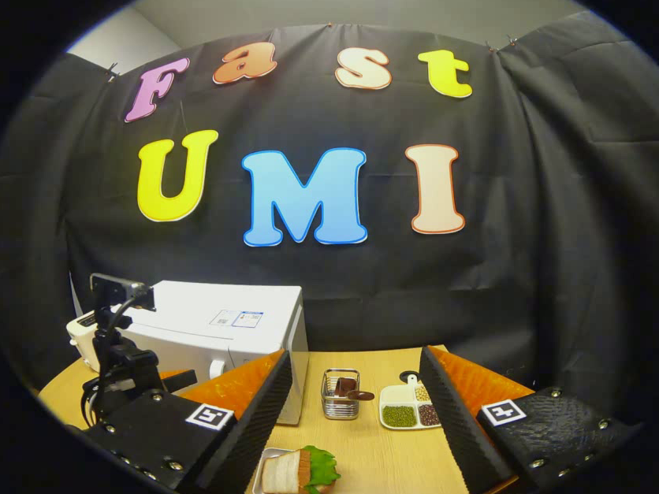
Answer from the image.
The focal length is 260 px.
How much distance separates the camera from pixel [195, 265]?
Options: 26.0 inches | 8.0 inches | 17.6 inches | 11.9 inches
26.0 inches
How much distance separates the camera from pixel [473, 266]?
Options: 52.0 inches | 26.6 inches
26.6 inches
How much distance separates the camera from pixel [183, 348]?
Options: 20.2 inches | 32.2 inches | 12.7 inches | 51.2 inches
12.7 inches
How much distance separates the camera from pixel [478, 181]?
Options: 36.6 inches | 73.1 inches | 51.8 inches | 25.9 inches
25.9 inches
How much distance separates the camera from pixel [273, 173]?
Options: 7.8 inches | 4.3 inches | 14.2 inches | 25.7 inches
25.7 inches
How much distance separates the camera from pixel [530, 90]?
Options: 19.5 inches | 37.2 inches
19.5 inches
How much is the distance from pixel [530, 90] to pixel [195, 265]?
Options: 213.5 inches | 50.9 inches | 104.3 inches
50.9 inches
